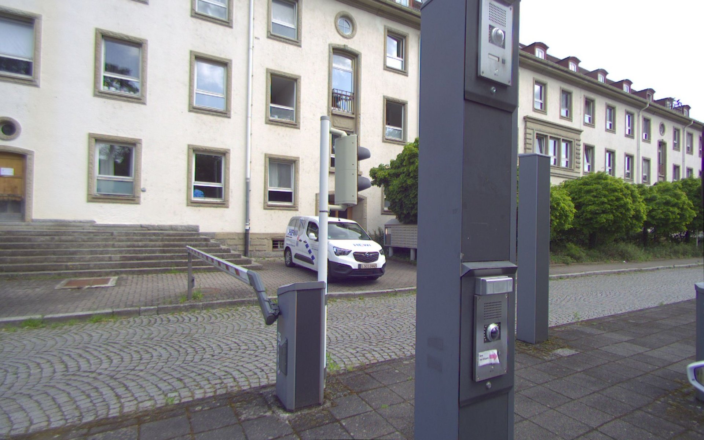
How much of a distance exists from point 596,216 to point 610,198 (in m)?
1.18

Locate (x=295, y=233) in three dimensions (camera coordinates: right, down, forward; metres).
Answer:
(-1.94, 0.35, 11.89)

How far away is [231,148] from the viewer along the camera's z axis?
47.8 feet

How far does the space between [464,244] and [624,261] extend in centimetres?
799

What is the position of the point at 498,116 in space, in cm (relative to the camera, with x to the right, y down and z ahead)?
(52, -37, 130)

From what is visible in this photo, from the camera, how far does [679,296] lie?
7.74m

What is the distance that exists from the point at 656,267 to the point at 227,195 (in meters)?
19.0

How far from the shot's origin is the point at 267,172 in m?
15.6

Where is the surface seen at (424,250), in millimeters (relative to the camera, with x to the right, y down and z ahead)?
(3080, 1187, 15839)

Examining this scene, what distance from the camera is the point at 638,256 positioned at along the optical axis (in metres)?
20.2

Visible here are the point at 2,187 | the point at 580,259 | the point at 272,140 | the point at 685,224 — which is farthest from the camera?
the point at 685,224

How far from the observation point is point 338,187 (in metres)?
3.10

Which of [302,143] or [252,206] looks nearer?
[252,206]

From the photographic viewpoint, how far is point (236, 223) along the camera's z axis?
14.7m

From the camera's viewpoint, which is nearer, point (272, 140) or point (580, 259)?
point (272, 140)

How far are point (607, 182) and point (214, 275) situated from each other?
1877 centimetres

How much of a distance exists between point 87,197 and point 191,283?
21.5ft

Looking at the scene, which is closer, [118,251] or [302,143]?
[118,251]

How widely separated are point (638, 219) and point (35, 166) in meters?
29.1

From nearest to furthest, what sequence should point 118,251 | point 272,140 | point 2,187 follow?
point 118,251, point 2,187, point 272,140

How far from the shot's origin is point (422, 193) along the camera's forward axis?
4.27 ft

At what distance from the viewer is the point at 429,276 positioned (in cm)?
1145

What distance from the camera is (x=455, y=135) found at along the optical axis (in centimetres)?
115
